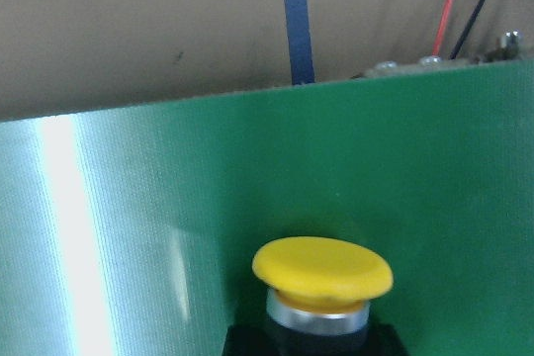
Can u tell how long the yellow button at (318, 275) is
approx. 39 millimetres

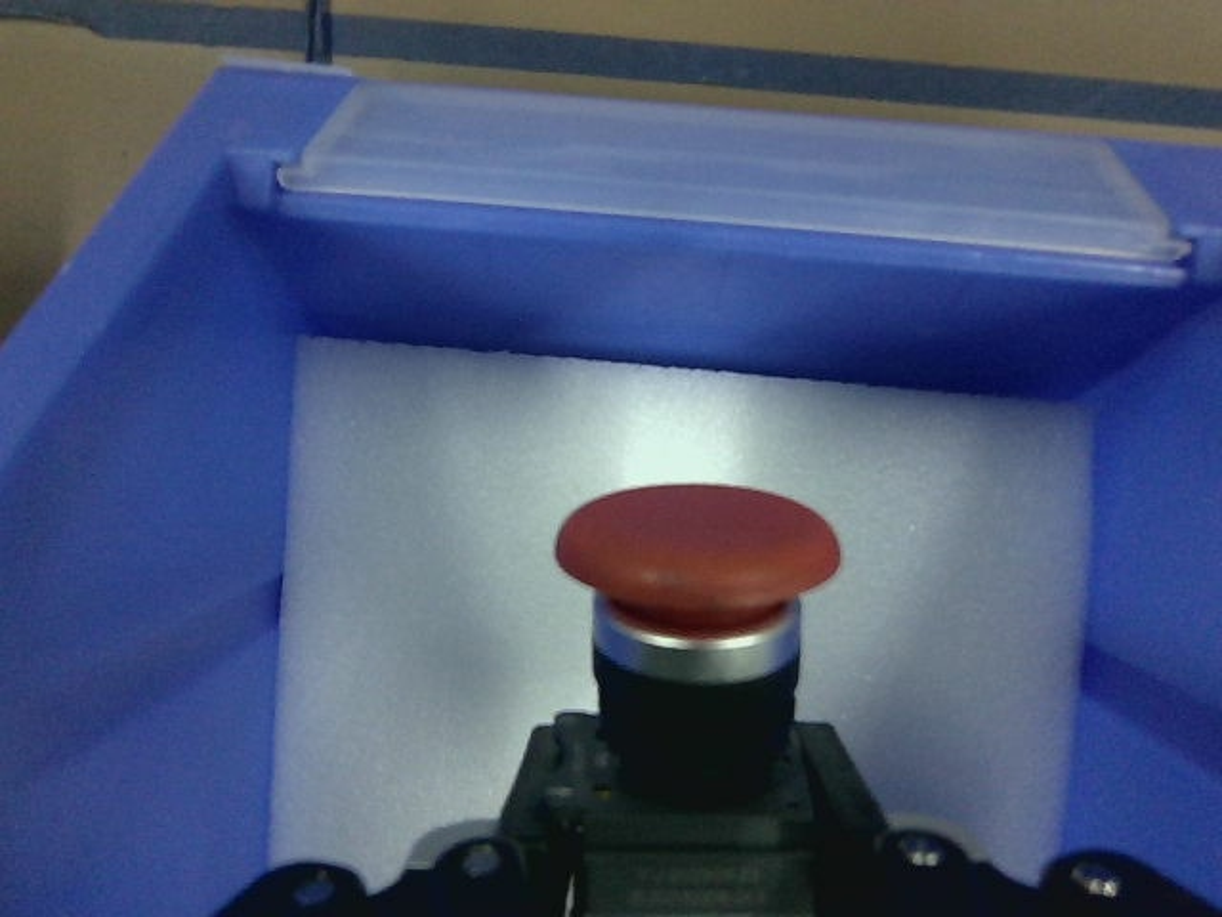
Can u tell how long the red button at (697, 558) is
approx. 43 millimetres

